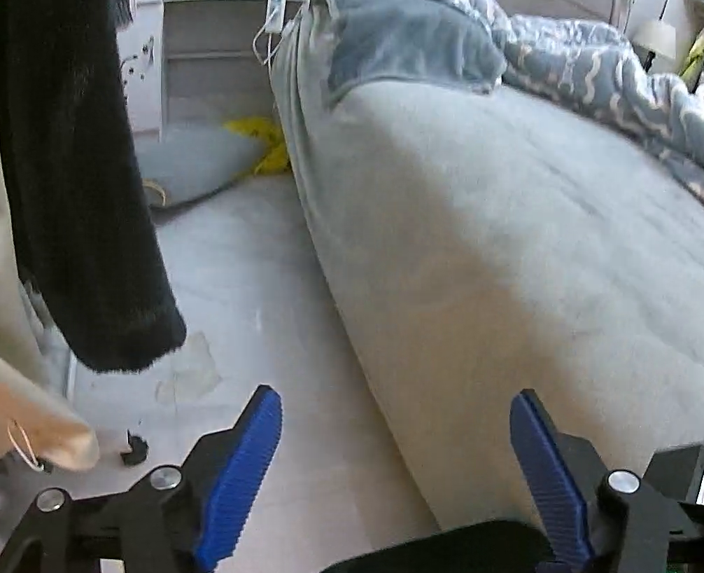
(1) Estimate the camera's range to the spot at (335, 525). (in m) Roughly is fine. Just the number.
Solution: 0.56
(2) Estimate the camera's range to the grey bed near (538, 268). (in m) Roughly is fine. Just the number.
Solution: 0.37
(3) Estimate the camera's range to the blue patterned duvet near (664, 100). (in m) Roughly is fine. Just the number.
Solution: 0.72
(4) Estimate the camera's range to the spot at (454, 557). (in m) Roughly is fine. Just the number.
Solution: 0.35
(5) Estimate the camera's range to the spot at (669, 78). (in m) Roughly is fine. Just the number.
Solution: 0.71
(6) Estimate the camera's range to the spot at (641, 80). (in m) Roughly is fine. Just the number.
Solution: 0.76
